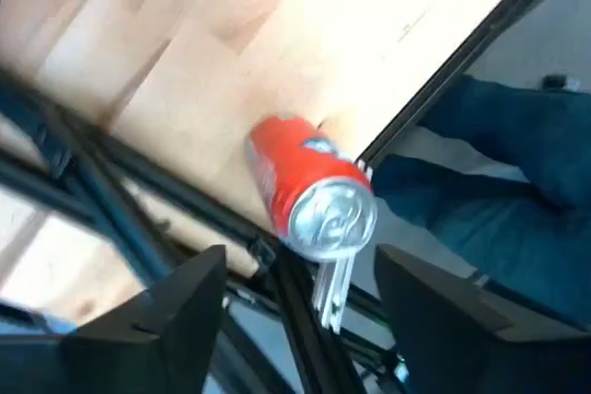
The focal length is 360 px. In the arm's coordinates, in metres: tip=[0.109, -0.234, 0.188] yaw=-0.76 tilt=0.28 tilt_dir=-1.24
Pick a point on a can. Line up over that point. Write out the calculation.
Can: at (314, 186)
Going straight down, the gripper lands at: (223, 111)
Error right in the image ≈ 0.034 m
Error up in the image ≈ -0.016 m
Image right, in the arm's axes = (cos(yaw), sin(yaw)) = (cos(-0.76), sin(-0.76)) = (0.725, -0.689)
Image up, in the arm's axes = (-sin(yaw), cos(yaw)) = (0.689, 0.725)
Move = error right × image right + error up × image up = 0.034 × (0.725, -0.689) + (-0.016) × (0.689, 0.725) = (0.014, -0.035) m
New position = tip + move = (0.109, -0.234) + (0.014, -0.035) = (0.123, -0.269) m
Length of the move = √(0.014² + (-0.035)²) = 0.038 m
Lined up to begin with (within 0.02 m)? 0.038 ≥ 0.02, so no
